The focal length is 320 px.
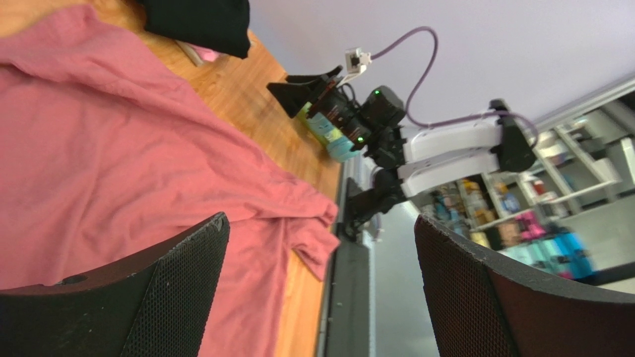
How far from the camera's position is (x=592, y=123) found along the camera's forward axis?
3987mm

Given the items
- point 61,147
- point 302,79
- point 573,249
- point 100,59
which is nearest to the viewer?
point 61,147

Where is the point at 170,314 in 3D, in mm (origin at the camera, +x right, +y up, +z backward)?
(-44, -38, -93)

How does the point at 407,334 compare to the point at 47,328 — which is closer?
the point at 47,328

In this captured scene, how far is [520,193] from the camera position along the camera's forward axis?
14.385 feet

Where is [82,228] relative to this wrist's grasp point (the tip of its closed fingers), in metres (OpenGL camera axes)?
(-0.238, -0.027, -0.167)

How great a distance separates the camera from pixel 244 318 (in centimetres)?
41.8

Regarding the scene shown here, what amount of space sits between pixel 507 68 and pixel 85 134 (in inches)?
36.58

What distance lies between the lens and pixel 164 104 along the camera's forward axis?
41.9cm

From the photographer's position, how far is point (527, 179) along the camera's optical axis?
4.342m

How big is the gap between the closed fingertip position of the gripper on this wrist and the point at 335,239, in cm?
48.8

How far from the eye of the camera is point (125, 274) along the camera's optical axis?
7.8 centimetres

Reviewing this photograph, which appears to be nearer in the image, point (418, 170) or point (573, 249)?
point (418, 170)

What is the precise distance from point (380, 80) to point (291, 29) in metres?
0.274

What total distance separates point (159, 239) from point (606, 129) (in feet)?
16.626

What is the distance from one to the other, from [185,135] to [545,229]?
4371mm

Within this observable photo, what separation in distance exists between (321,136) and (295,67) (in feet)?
0.742

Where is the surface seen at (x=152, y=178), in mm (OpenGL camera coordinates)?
(-213, 4, -403)

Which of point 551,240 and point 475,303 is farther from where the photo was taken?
point 551,240

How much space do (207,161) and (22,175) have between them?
0.724 ft

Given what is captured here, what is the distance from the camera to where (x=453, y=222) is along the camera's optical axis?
4.188m

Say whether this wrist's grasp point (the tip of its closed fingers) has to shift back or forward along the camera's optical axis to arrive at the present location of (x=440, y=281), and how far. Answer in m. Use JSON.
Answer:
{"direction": "back", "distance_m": 0.034}

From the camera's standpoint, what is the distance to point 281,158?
25.80 inches

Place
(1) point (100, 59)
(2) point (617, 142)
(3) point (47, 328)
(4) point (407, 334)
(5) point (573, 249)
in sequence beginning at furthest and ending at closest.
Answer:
(2) point (617, 142)
(5) point (573, 249)
(4) point (407, 334)
(1) point (100, 59)
(3) point (47, 328)

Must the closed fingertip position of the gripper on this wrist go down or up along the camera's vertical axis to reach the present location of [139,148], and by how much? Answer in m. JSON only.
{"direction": "up", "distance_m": 0.061}

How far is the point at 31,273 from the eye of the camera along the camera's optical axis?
0.886 feet

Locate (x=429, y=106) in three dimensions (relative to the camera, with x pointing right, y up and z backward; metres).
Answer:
(0.312, 0.219, -0.933)
